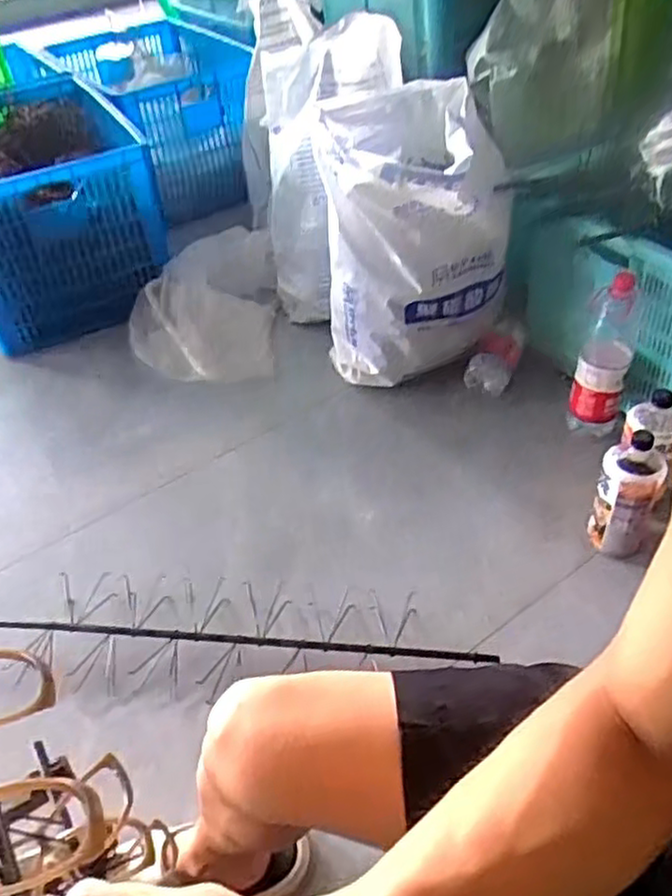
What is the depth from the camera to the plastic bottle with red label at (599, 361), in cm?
116.0
